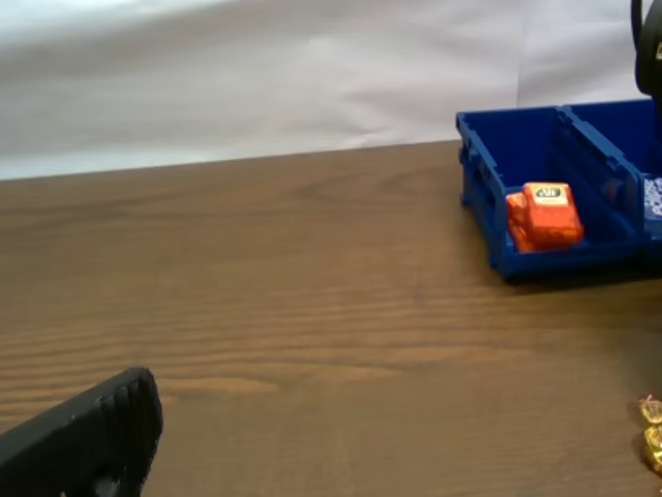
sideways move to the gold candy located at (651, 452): right 12.0 cm
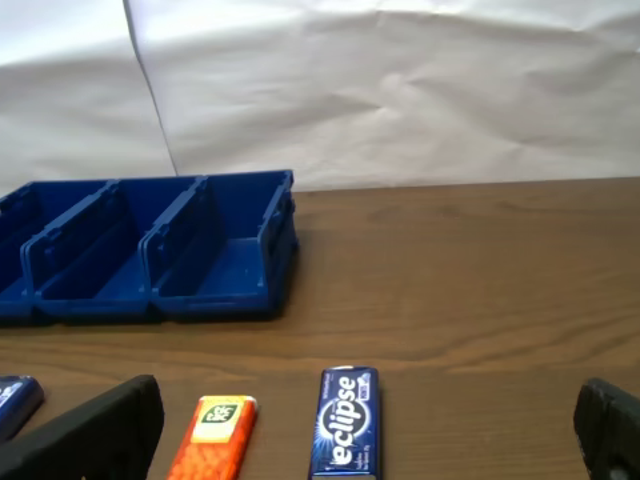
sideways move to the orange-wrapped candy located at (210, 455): left 9.7 cm
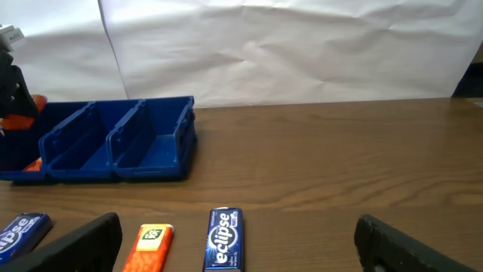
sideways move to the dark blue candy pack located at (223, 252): left 1.8 cm
